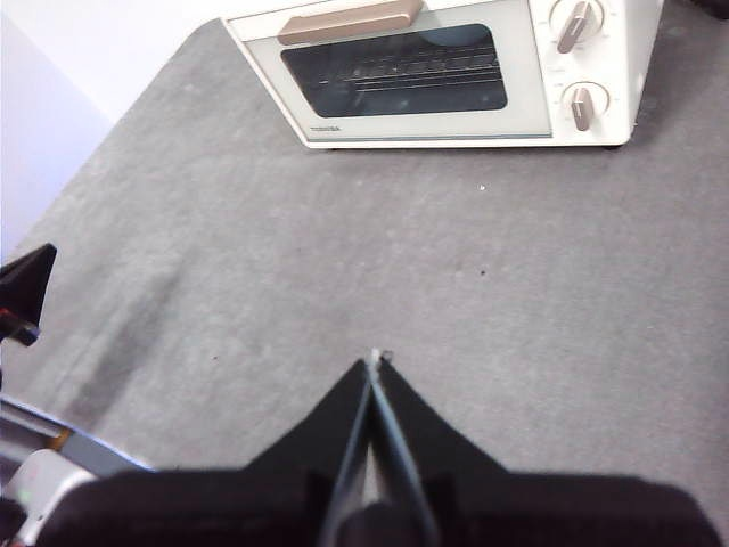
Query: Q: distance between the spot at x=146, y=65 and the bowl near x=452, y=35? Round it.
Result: 90 centimeters
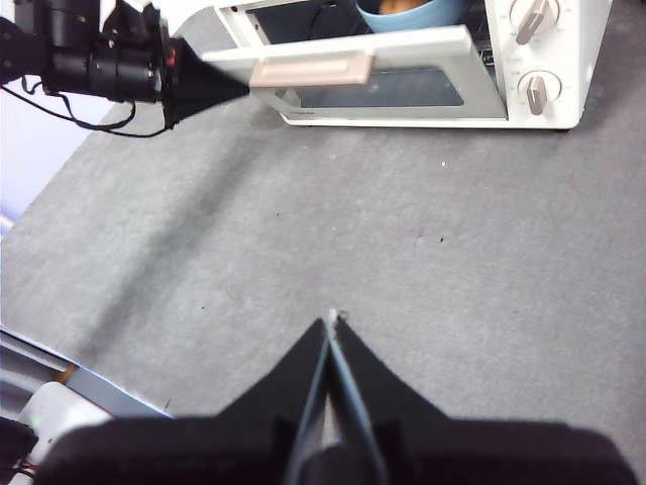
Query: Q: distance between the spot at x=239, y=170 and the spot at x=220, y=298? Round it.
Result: 21 centimeters
